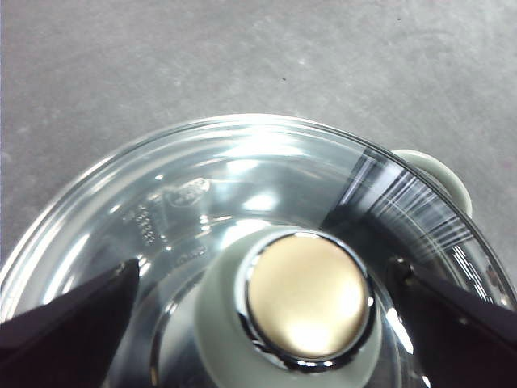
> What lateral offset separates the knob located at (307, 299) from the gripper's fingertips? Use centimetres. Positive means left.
-1.4
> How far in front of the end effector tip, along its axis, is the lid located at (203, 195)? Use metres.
0.099
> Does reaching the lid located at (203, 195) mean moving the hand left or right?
left
